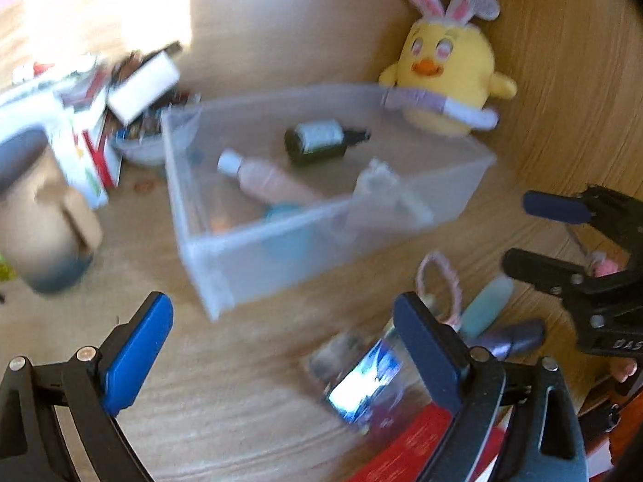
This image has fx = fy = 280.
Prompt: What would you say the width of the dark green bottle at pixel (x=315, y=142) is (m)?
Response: 0.039 meters

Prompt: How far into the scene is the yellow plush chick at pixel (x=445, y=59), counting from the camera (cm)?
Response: 27.1 centimeters

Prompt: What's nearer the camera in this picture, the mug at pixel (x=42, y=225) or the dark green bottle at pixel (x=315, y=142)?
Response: The mug

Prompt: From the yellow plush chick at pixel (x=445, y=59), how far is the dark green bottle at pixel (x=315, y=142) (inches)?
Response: 8.4 inches

